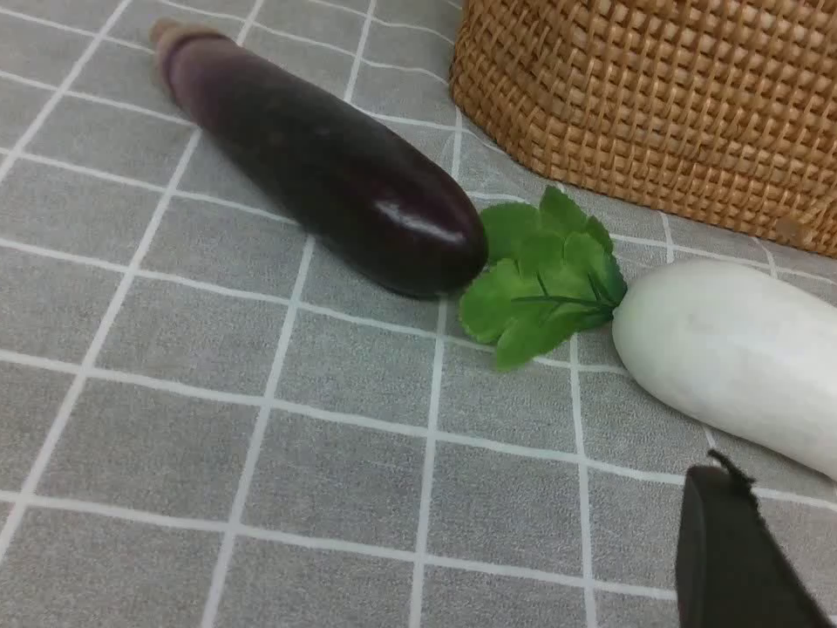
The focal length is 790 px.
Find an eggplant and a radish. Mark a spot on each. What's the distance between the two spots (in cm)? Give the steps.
Eggplant: at (322, 165), depth ≈ 25.0 cm
Radish: at (785, 374), depth ≈ 24.2 cm
Offset in the image plane ≈ 15.8 cm
Depth offset = 25.0 - 24.2 = 0.8 cm
Distance = sqrt(offset in the image plane^2 + depth offset^2) = sqrt(15.8^2 + 0.8^2) = 15.8 cm
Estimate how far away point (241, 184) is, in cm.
27.9
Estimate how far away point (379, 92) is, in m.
0.35
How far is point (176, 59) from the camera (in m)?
0.29
